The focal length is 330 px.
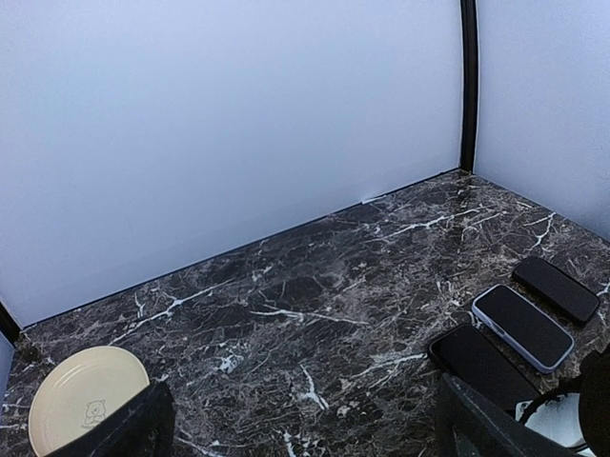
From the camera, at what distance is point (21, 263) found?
0.455 m

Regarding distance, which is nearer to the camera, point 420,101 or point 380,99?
point 380,99

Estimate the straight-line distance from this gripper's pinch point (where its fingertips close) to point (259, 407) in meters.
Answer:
0.285

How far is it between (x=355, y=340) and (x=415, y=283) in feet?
0.457

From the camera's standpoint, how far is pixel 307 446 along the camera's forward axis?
28.5cm

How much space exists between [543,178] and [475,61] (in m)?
0.343

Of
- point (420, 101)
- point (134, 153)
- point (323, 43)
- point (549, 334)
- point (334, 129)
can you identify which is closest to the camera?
point (549, 334)

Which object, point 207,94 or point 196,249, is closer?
point 207,94

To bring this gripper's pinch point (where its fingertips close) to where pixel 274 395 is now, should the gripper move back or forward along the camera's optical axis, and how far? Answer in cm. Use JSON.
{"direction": "forward", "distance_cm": 25.1}

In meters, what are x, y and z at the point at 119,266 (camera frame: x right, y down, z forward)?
(-0.333, 0.068, 0.549)

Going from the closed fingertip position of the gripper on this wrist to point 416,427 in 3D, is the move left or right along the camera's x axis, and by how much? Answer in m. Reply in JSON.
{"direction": "right", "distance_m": 0.121}

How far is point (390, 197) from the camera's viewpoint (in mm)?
704

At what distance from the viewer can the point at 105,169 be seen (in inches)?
18.60

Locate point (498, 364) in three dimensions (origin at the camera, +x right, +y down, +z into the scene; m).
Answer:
(0.235, 0.157, 0.310)

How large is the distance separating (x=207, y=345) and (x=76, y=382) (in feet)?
0.686

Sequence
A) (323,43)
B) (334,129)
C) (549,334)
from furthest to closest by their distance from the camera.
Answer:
(334,129), (323,43), (549,334)

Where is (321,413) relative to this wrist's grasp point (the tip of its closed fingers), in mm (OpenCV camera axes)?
(24, 146, 225)

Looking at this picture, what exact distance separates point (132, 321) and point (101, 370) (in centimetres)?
11.1

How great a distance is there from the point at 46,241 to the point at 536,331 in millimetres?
778

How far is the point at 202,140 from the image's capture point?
0.529 m

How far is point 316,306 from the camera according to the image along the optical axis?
461mm

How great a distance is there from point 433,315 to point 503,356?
11.7cm

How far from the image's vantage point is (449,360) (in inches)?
13.09

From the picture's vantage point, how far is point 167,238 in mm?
573

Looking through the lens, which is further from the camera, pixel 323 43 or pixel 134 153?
pixel 323 43

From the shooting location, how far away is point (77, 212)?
477mm

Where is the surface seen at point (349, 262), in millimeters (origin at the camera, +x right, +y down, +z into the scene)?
(86, 53, 535)
